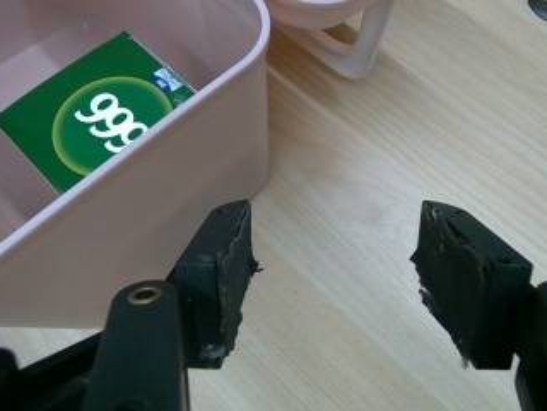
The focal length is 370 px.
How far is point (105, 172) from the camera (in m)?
0.108
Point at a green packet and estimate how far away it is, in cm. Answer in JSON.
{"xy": [74, 122], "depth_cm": 16.9}
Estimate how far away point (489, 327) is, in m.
0.073
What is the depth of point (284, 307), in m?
0.221
